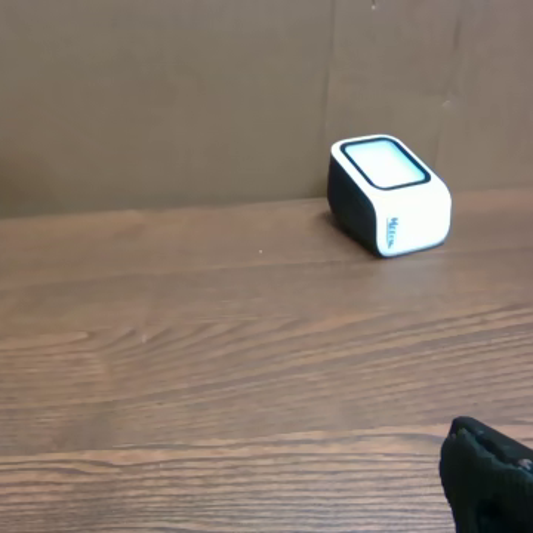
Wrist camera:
the scanner grasp width (cm)	12
